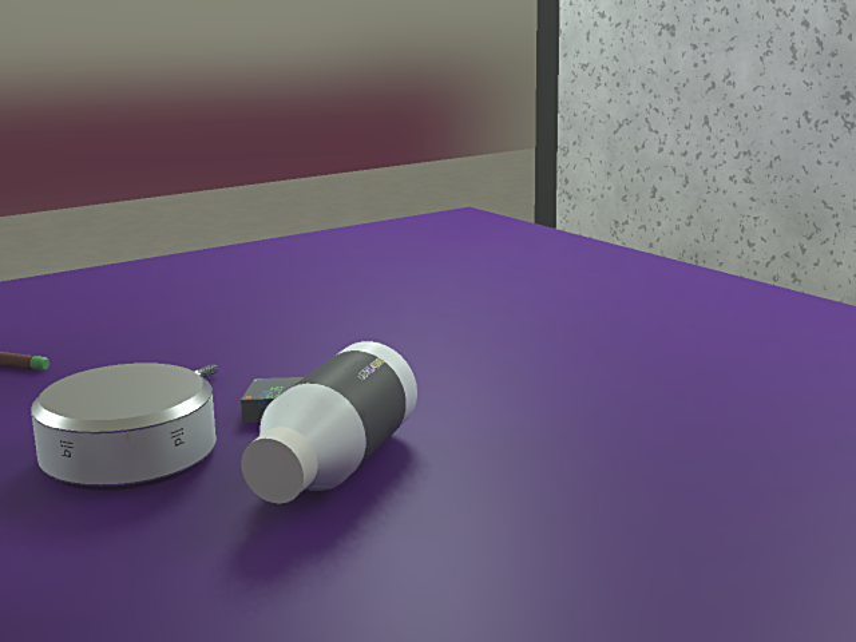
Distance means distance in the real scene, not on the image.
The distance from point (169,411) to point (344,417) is 3.4 inches.
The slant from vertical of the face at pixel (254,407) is 0 deg.
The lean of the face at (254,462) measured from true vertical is 0 deg.
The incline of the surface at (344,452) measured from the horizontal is 90 deg.
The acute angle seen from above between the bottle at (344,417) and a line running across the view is 69 deg.
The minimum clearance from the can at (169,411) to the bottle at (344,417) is 1.4 inches.
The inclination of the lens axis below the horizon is 17 deg.
